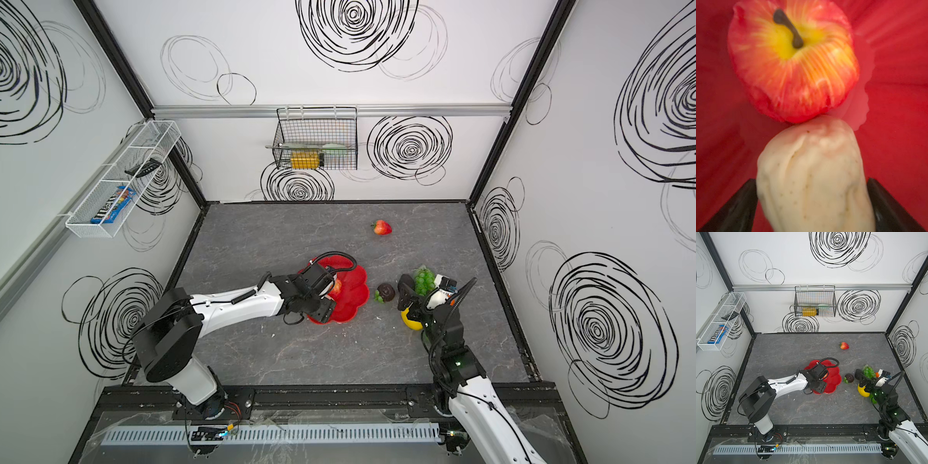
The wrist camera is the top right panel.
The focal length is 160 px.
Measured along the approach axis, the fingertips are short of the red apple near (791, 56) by 0.005 m.
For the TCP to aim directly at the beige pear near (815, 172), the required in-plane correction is 0.002 m to the right and 0.029 m up.
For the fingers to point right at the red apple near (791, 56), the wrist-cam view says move up.
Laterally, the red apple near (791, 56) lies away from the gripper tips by 0.008 m to the left.
